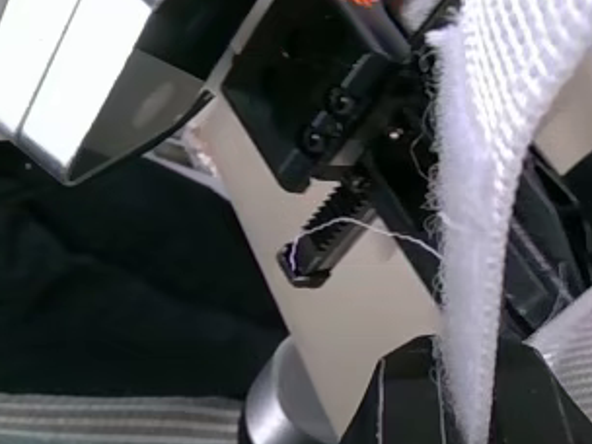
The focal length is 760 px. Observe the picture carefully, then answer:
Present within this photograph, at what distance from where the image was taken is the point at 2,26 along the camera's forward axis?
11.8 centimetres

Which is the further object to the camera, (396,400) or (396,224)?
(396,224)

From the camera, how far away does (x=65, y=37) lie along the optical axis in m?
0.114

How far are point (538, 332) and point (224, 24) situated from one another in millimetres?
75

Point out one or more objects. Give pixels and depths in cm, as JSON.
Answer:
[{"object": "white strap", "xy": [559, 2], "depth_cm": 6.3}]

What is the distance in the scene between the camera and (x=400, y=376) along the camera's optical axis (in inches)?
3.01

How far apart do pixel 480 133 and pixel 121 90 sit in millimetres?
67

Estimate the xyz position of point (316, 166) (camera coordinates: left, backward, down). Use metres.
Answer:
(-0.004, -0.150, -0.010)

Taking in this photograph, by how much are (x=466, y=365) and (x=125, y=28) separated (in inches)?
2.68

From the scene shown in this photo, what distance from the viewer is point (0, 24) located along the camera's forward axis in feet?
0.389

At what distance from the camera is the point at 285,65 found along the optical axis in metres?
0.146

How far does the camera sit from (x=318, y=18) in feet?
0.446

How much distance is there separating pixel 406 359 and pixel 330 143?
2.86 inches

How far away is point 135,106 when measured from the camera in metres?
0.128

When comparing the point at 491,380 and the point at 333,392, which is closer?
the point at 491,380

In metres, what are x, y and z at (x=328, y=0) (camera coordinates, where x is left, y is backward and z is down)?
(-0.006, -0.133, -0.037)

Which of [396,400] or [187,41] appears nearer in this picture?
[396,400]

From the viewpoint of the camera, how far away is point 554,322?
12.0cm
